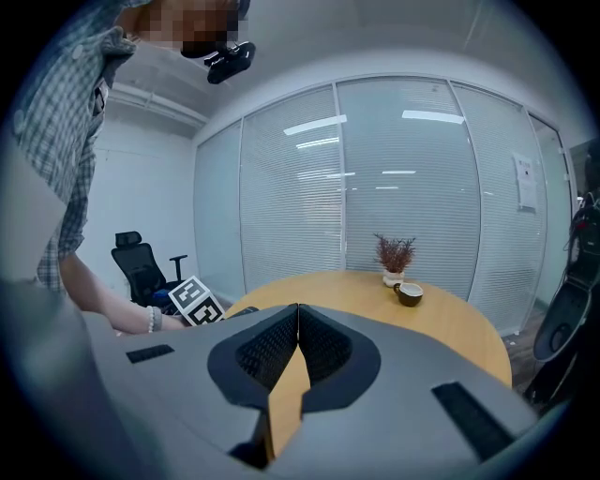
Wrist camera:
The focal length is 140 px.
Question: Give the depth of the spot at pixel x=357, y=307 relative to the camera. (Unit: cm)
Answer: 48.7 cm

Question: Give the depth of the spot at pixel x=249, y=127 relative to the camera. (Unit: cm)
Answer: 125.5 cm

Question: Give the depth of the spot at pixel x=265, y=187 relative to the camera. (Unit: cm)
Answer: 124.5 cm

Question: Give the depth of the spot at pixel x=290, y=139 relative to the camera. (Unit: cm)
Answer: 109.4 cm

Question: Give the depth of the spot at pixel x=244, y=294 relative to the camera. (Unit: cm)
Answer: 152.8 cm

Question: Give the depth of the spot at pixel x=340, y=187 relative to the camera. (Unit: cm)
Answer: 98.3 cm

